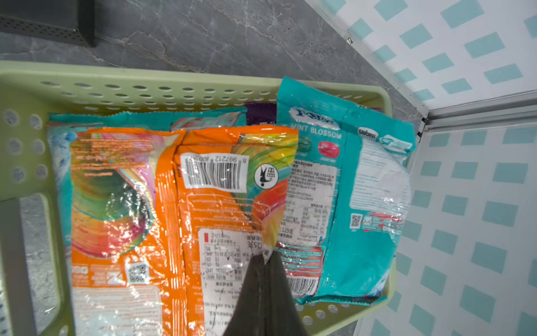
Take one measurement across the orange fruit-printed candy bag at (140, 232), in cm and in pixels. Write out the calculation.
Physical span ~ 5.9 cm
Edges: (71, 232), (179, 232)
Span in the image = 179 - 71 = 108 px
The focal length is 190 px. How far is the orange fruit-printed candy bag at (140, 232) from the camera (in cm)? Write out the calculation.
Depth = focal length * physical span / span in the image = 190 * 5.9 / 108 = 10.4 cm
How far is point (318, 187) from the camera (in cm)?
14.7
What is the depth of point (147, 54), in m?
0.187
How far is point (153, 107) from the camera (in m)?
0.159
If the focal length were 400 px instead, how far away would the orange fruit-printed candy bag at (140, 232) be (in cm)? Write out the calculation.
Depth = focal length * physical span / span in the image = 400 * 5.9 / 108 = 21.9 cm
